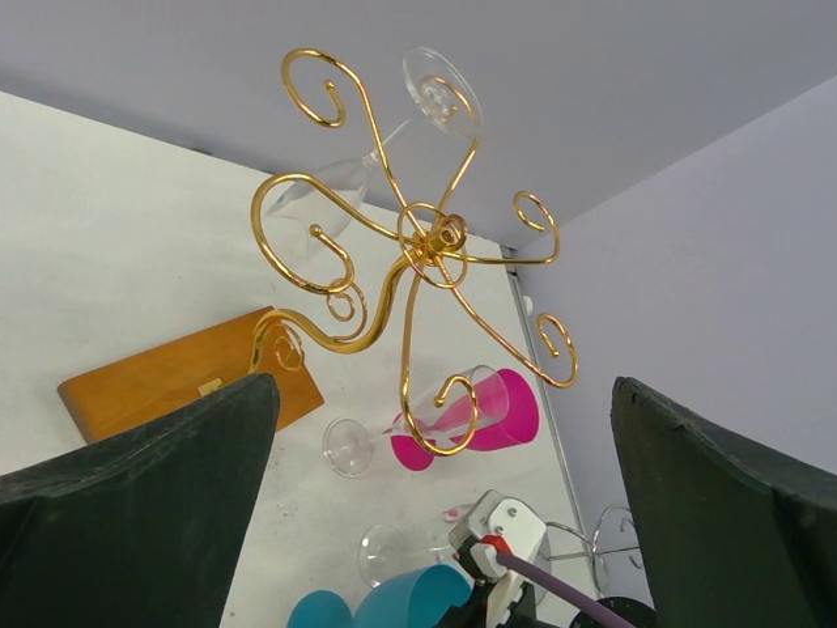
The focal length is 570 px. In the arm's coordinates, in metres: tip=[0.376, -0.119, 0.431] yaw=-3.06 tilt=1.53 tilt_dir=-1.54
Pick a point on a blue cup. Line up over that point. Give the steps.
Blue cup: at (413, 598)
Where the gripper would land: (8, 582)
Offset right in the picture ≈ 0.226 m
Offset up in the picture ≈ 0.004 m
Picture right, in the arm's axes = (cos(yaw), sin(yaw)) = (cos(-3.06), sin(-3.06)) = (-0.997, -0.082)
Picture up, in the arm's axes = (-sin(yaw), cos(yaw)) = (0.082, -0.997)
Move = offset right × picture right + offset up × picture up = 0.226 × (-0.997, -0.082) + 0.004 × (0.082, -0.997) = (-0.225, -0.023) m
Goal = tip + move = (0.376, -0.119) + (-0.225, -0.023) = (0.151, -0.142) m
Distance to move = √((-0.225)² + (-0.023)²) = 0.226 m
Lined up to begin with (within 0.02 m)? 0.226 ≥ 0.02, so no
